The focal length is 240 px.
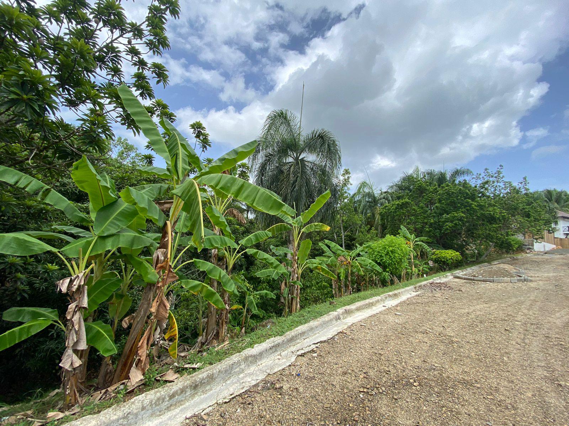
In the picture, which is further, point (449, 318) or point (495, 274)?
point (495, 274)

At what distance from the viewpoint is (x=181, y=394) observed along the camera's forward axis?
8.05 feet

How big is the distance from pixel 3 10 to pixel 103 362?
4.25m

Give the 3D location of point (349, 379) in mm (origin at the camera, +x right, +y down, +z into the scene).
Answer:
(762, 1960, 2846)

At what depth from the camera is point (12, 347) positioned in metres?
3.61

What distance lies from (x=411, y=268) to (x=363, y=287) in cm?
344

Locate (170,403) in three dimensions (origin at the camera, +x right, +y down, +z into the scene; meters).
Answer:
(-1.11, 1.85, 2.36)

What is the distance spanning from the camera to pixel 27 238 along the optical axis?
7.45ft

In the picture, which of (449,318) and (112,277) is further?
(449,318)

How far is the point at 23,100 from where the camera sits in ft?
9.00

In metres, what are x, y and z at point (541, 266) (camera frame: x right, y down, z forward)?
(14.92, 3.13, 14.06)

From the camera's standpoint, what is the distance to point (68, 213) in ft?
8.94

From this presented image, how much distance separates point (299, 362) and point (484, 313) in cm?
481

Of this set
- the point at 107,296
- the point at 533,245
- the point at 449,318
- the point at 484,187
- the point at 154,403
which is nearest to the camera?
the point at 154,403

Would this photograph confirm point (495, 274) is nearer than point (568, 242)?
Yes

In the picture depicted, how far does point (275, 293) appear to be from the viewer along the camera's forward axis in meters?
7.17

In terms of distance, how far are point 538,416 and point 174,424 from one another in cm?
332

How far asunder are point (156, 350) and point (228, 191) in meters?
2.31

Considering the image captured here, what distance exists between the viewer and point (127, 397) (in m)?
2.30

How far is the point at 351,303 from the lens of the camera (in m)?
5.96

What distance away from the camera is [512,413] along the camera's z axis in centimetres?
226

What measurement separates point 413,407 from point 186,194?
3092mm

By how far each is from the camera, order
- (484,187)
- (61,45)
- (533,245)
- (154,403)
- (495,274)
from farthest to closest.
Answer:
1. (533,245)
2. (484,187)
3. (495,274)
4. (61,45)
5. (154,403)
